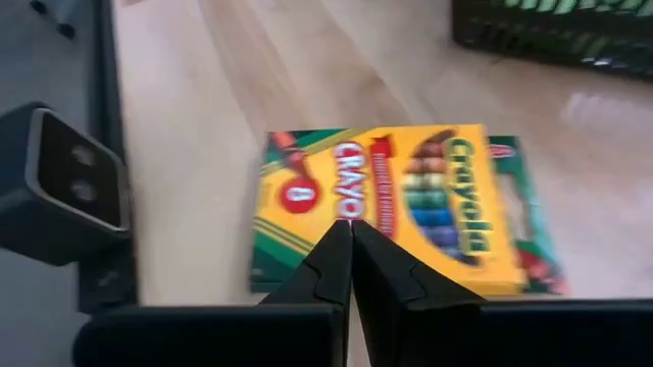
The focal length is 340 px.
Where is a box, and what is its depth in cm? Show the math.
Pixel: (402, 177)
Edges: (257, 206), (503, 210)
Size in the image = sqrt((503 - 257)^2 + (210 - 206)^2) = 246 px
Real size: about 9.5 cm
Distance from the camera = focal length * real size / size in the image = 340 * 9.5 / 246 = 13.1 cm
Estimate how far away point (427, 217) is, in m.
0.126
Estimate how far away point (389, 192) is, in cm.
13.3
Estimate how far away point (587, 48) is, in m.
0.155
